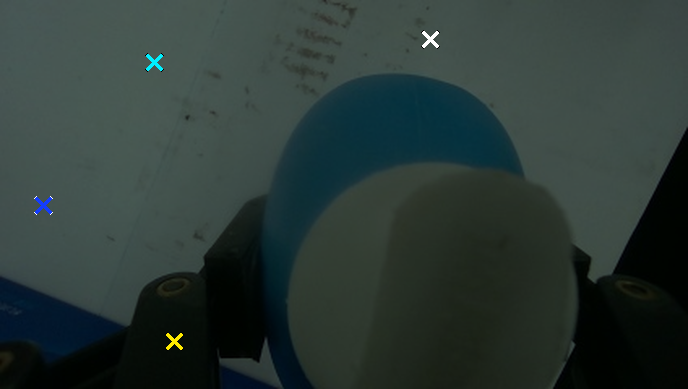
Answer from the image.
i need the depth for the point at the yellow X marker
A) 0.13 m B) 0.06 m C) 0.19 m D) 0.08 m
B
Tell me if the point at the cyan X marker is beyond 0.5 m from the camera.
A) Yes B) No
B
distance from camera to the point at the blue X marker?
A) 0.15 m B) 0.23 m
B
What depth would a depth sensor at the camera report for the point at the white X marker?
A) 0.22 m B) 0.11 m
A
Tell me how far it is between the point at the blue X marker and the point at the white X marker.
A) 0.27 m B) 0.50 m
A
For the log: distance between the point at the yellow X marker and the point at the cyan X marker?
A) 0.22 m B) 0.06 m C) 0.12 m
A
